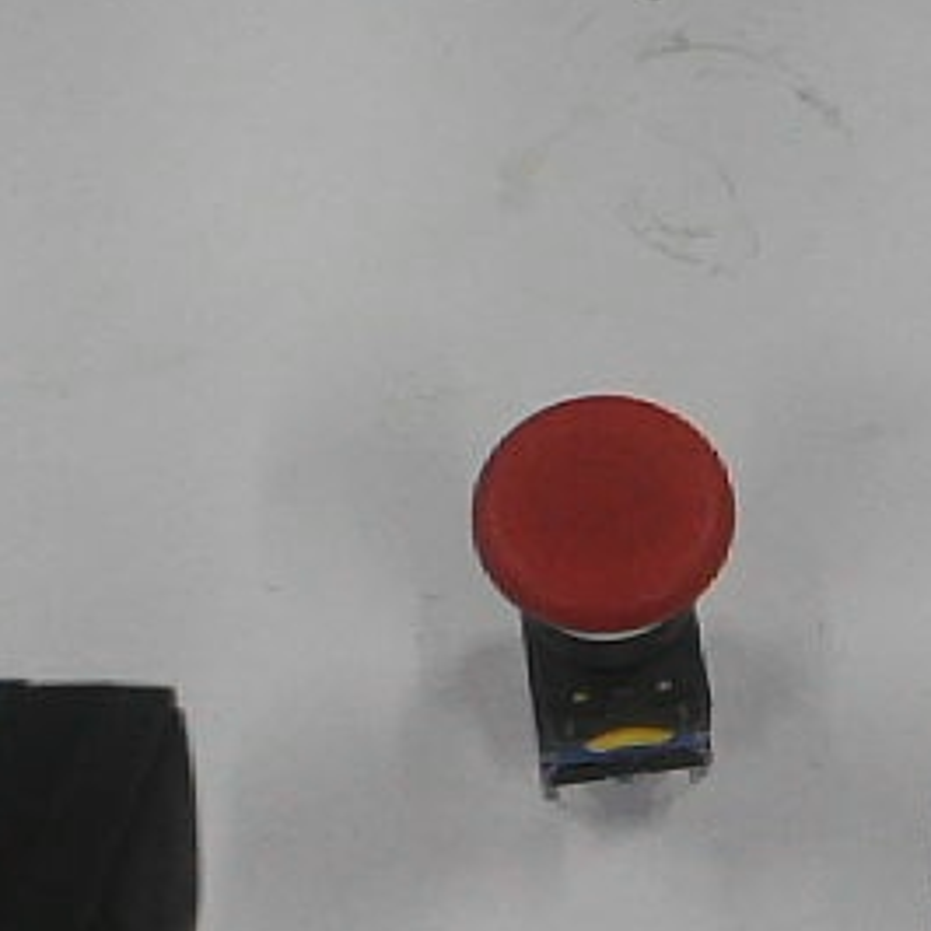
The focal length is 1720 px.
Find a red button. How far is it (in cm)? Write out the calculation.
Pixel: (603, 502)
Edges: (474, 514), (733, 514)
Size in pixels = 733 - 474 = 259 px
True size ≈ 3.8 cm
Depth = focal length × true size / size in pixels = 1720 × 3.8 / 259 = 25.2 cm
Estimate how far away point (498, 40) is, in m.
0.401
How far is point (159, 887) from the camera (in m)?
0.101
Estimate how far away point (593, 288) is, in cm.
36.5
